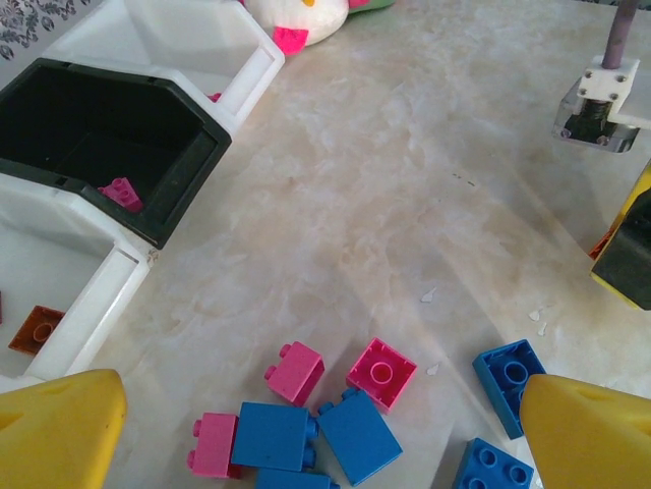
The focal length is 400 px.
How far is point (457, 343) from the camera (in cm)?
26.8
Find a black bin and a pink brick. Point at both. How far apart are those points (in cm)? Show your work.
Black bin: at (82, 126), depth ≈ 39.4 cm
Pink brick: at (299, 371), depth ≈ 23.6 cm
Gap across the image ≈ 29.5 cm
Depth gap = 39.4 − 23.6 = 15.8 cm
Straight-line distance = √(gap across the image² + depth gap²) = √(29.5² + 15.8²) = 33.5 cm
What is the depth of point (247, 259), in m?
0.32
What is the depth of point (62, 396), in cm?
7.6
